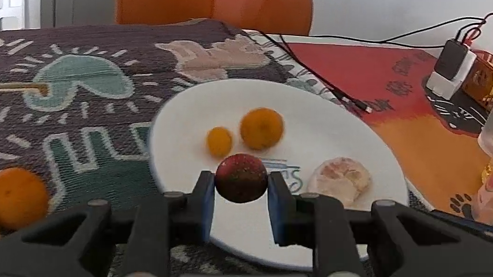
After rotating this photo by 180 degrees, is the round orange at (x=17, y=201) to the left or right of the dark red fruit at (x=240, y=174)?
right
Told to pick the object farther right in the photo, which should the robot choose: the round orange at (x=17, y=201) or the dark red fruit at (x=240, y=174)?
the dark red fruit
